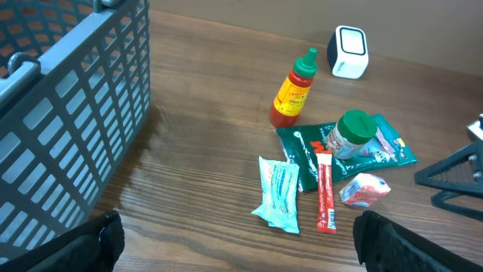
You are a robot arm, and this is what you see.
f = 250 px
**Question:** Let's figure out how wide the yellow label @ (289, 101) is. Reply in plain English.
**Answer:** The yellow label @ (289, 101): about 0.054 metres.

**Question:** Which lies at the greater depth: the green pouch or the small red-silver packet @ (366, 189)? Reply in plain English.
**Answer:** That would be the green pouch.

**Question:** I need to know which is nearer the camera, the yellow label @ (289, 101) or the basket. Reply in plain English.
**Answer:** Looks like the basket.

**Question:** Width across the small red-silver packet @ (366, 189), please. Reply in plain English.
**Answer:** Somewhere near 0.076 metres.

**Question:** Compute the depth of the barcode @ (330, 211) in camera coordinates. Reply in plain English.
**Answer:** I'd say 0.424 metres.

